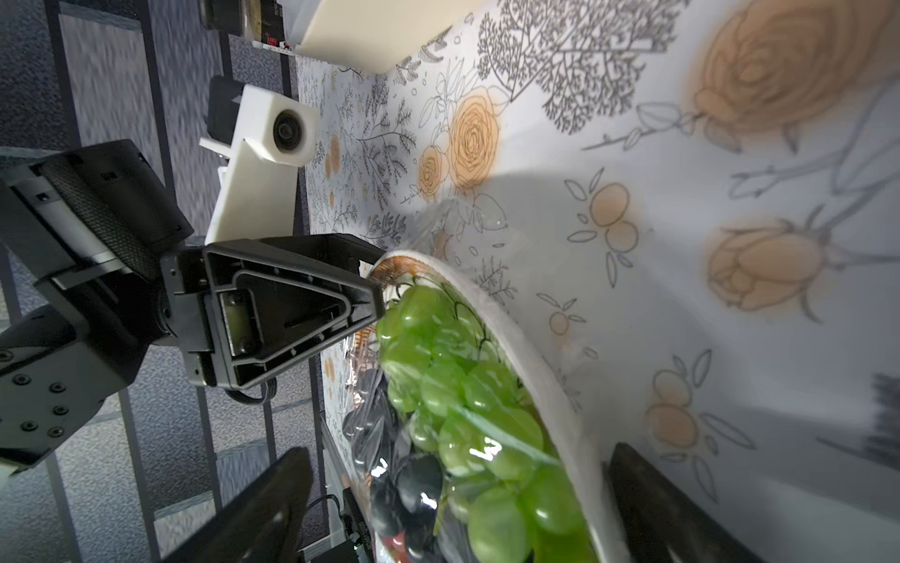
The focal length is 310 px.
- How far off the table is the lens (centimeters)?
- about 9.5 centimetres
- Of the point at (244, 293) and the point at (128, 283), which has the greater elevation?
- the point at (128, 283)
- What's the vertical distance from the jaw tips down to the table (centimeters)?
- about 4.7 centimetres
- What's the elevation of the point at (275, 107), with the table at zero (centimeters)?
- about 7.3 centimetres
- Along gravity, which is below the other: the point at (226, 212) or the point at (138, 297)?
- the point at (226, 212)
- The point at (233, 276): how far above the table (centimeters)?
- about 10.0 centimetres
